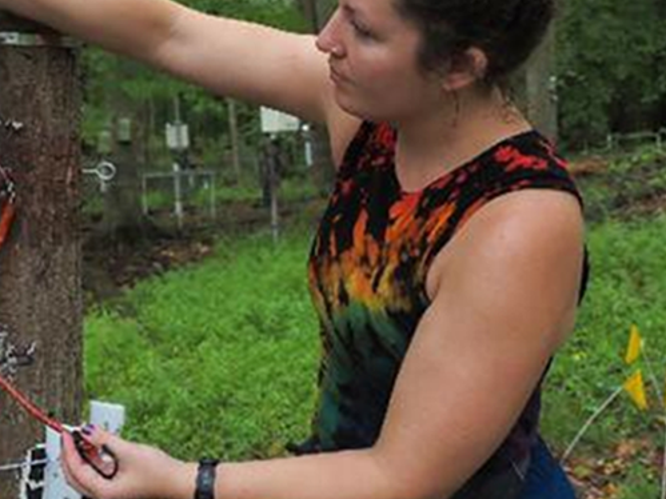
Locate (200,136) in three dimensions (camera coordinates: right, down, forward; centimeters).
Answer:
(-360, -308, 2768)

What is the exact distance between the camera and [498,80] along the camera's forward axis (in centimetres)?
156

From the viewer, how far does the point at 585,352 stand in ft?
20.9

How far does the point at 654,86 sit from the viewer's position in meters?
21.9

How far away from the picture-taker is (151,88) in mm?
10926

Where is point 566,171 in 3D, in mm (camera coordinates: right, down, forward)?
(336, -115, 1538)

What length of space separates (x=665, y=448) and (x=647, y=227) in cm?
597

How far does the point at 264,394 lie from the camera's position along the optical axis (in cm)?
590

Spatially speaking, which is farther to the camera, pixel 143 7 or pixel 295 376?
pixel 295 376

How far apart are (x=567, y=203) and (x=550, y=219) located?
0.17 feet

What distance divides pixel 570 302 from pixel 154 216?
1398 cm

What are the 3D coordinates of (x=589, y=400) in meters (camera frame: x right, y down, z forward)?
(1.34, 0.80, 5.70)

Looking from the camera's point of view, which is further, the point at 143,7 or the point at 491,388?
the point at 143,7

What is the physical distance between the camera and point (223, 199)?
17508mm

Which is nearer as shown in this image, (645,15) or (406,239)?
(406,239)

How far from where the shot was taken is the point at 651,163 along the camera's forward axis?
15510 millimetres

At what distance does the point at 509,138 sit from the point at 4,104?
2.67 feet

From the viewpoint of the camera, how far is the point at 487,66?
1486 mm

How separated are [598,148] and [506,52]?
66.0 ft

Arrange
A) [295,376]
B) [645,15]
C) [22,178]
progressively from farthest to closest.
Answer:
1. [645,15]
2. [295,376]
3. [22,178]

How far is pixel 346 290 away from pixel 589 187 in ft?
40.2

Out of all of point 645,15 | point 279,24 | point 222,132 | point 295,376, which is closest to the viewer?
point 295,376

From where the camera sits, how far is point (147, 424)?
5.50m
